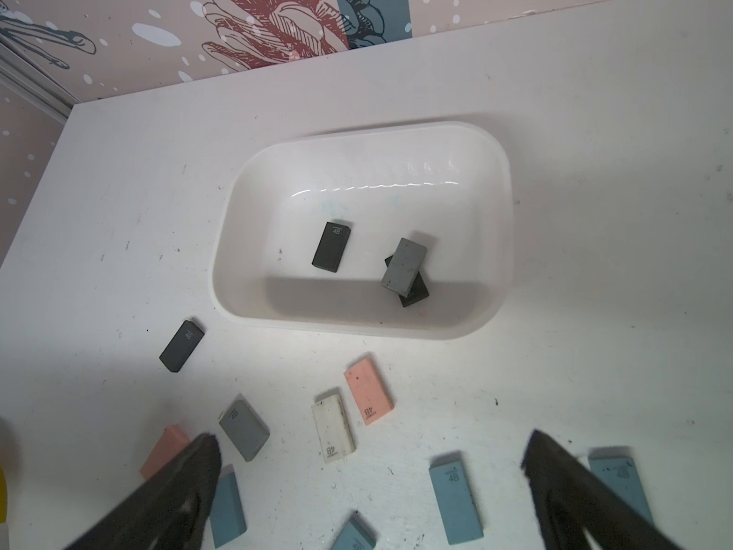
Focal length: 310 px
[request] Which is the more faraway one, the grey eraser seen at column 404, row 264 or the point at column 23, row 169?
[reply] point at column 23, row 169
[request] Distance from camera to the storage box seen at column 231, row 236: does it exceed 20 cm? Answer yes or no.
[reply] Yes
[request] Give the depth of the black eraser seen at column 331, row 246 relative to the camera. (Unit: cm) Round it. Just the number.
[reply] 31
